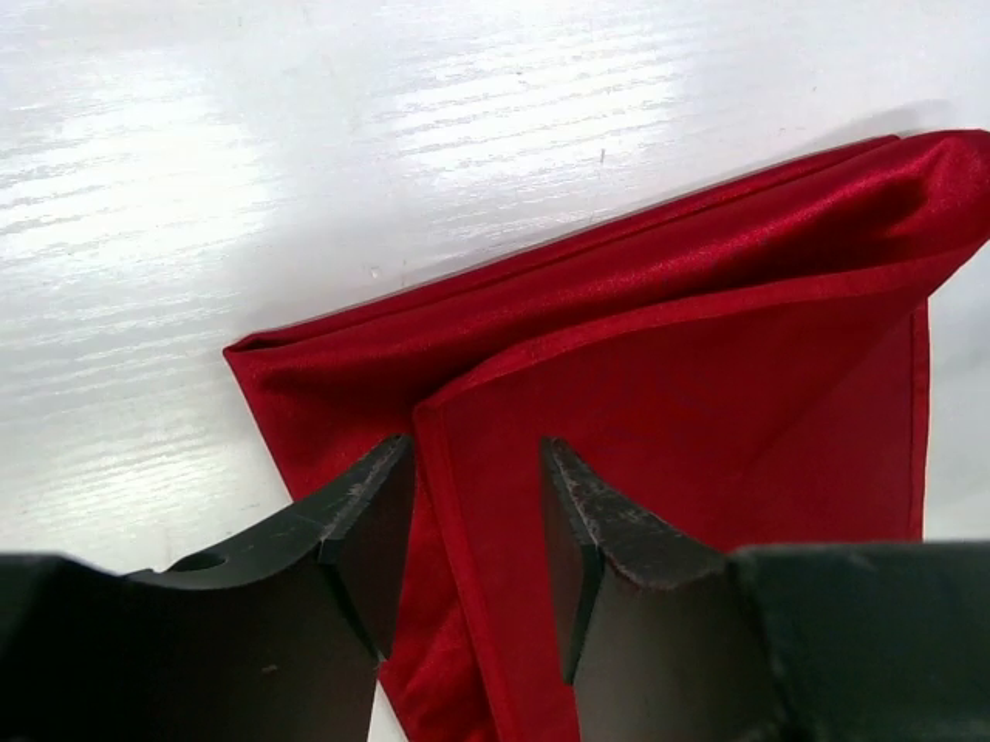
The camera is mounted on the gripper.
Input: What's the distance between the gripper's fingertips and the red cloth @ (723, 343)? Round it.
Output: Approx. 10 cm
